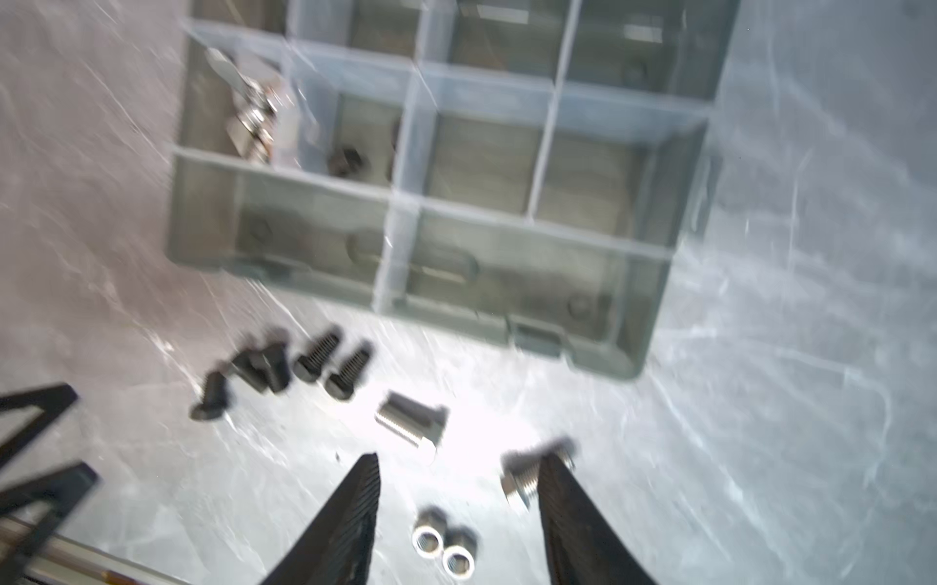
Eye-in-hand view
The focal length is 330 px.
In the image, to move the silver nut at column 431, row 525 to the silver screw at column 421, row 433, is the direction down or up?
up
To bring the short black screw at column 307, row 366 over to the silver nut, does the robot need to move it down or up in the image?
down
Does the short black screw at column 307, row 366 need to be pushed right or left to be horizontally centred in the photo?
right
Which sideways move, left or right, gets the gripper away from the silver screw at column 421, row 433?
right
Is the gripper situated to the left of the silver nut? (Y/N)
N
